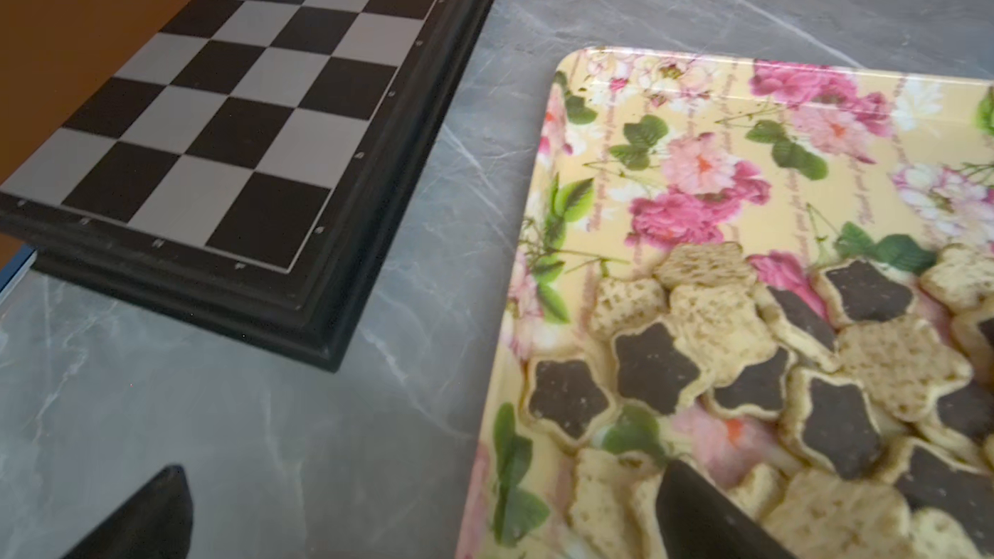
Which way in the onboard image, up or down, gets the tool pointing at the floral tray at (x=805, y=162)?

Go up.

Side of the floral tray with respect to the end effector: left or right?

Hmm, right.

Along the approach axis only, how far from the fingertips to the floral tray? Answer in centimeters.

Approx. 13 centimetres.

